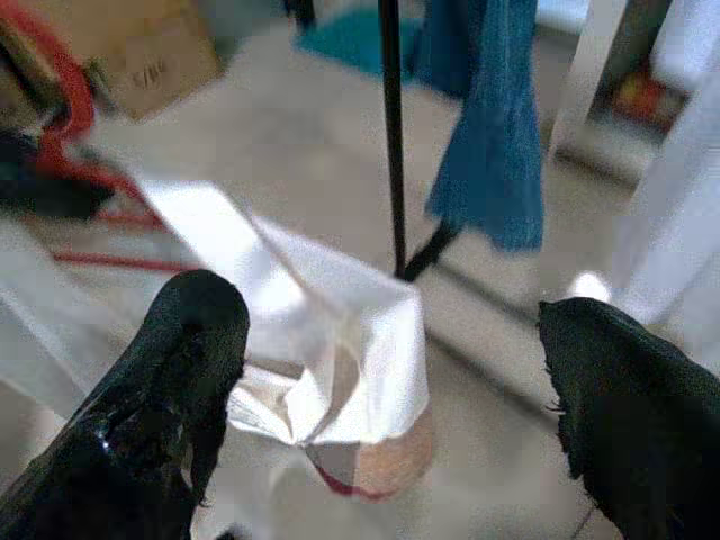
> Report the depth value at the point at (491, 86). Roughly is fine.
13 in
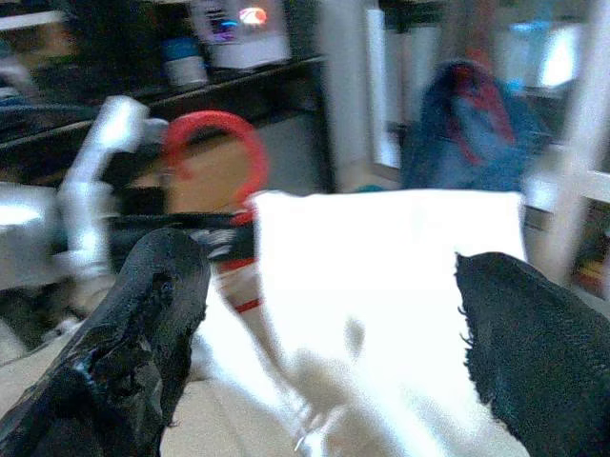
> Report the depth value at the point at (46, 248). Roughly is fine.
8 in
